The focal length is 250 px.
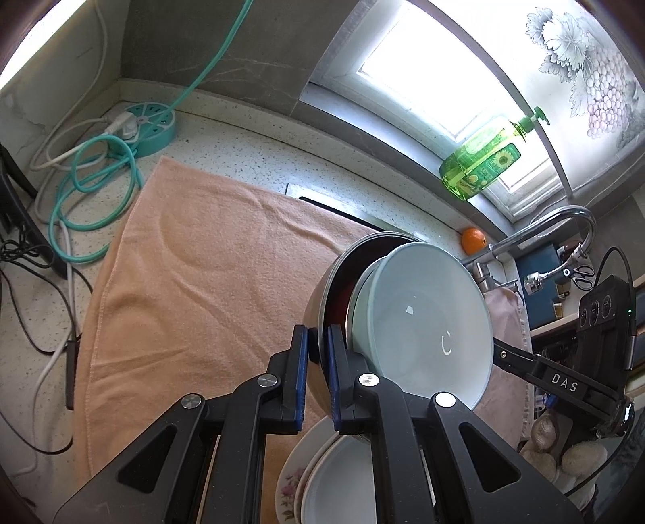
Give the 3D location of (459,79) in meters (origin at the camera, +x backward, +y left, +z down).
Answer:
(-0.353, -0.307, -0.409)

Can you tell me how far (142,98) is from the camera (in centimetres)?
28.5

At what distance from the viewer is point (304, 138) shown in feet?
1.30

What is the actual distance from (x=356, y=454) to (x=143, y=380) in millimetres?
205

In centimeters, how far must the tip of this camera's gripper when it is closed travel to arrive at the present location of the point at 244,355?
11.0

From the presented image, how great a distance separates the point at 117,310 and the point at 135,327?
24mm

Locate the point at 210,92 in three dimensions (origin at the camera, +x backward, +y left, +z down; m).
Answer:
(-0.315, 0.183, -0.299)

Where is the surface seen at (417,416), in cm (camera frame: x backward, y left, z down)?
(-6.2, -3.1, 4.6)

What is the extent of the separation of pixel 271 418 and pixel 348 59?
0.54 metres

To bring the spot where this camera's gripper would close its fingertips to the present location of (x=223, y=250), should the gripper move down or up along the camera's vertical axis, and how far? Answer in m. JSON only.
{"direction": "up", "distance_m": 0.052}

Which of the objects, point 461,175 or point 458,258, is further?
point 458,258

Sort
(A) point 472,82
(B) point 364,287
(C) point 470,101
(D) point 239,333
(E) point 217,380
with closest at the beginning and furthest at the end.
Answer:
(B) point 364,287, (E) point 217,380, (D) point 239,333, (A) point 472,82, (C) point 470,101

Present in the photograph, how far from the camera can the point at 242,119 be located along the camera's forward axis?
14.07 inches

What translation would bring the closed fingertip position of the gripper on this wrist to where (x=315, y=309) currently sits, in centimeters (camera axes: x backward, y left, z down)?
(0.4, 0.1, -1.4)

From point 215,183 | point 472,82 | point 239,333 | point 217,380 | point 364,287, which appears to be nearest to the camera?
point 364,287

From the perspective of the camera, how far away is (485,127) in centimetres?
35.5

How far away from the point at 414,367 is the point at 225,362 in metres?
0.16

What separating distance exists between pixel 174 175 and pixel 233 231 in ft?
0.34

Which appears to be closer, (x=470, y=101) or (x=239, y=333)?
(x=239, y=333)

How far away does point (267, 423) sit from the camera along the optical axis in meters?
0.06

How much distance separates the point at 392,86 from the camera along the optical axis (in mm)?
410

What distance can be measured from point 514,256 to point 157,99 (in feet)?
3.43

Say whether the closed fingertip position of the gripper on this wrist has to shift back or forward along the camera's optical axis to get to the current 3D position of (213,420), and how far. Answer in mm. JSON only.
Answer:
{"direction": "back", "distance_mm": 69}

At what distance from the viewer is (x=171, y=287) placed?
0.20 meters

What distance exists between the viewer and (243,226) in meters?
0.26

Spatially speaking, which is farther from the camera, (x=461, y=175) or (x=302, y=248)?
(x=461, y=175)

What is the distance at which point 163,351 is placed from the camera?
0.17 meters
